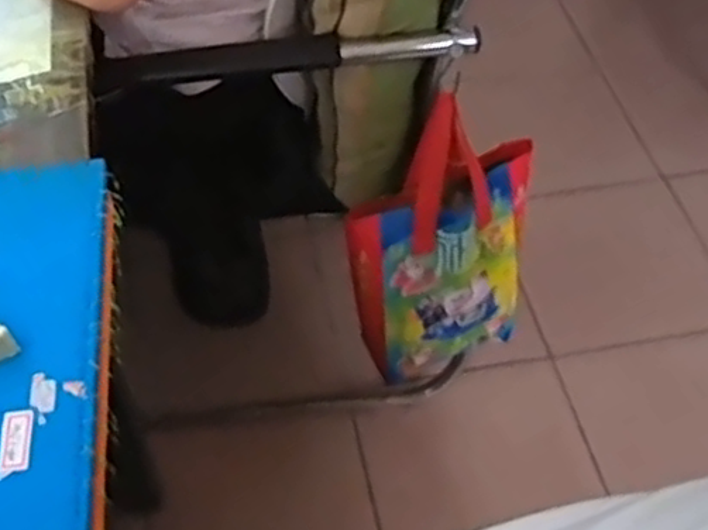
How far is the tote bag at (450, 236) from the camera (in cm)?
97.4
